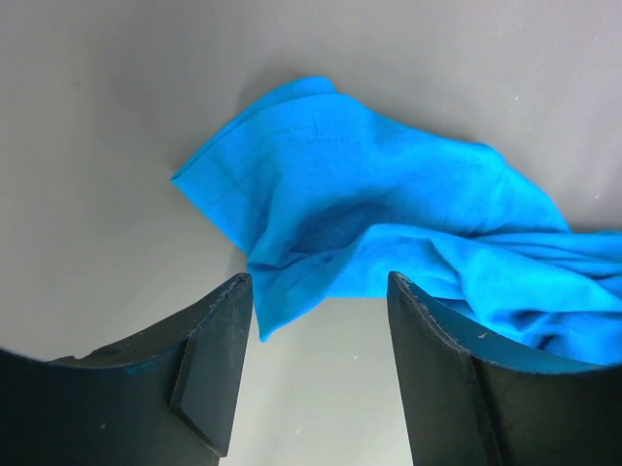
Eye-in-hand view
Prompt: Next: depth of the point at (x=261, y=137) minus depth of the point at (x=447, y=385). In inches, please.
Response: 3.4 inches.

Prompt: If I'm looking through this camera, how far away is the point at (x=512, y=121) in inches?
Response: 8.6 inches.

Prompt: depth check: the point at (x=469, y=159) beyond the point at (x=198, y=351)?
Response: Yes.

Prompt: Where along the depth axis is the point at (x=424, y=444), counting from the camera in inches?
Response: 3.8 inches.

